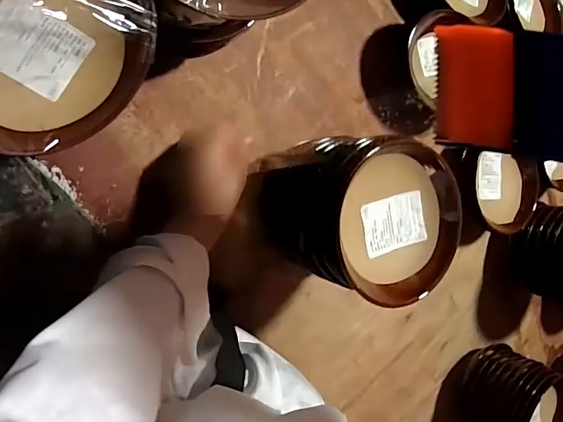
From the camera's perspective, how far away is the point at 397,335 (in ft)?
2.29

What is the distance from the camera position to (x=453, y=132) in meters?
0.22

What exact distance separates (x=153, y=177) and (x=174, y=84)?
0.11m

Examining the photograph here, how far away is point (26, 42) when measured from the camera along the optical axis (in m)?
0.27

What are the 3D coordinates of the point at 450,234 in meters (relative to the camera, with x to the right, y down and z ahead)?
(0.162, 0.018, 0.455)

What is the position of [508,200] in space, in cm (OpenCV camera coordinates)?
(34.4, -2.8, 69.3)

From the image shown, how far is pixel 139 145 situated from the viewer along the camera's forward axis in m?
0.51

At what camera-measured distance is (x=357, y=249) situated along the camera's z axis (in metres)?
0.43

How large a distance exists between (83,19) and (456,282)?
0.65m

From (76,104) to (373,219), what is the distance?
0.28 m

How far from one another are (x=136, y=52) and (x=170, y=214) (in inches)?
8.23

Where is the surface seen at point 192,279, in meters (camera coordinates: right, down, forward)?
(-0.069, 0.052, 0.374)

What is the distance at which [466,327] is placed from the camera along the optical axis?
2.521 ft

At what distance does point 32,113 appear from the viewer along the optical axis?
10.86 inches

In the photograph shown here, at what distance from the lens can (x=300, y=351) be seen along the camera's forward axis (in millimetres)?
630

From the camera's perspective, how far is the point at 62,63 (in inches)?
11.42
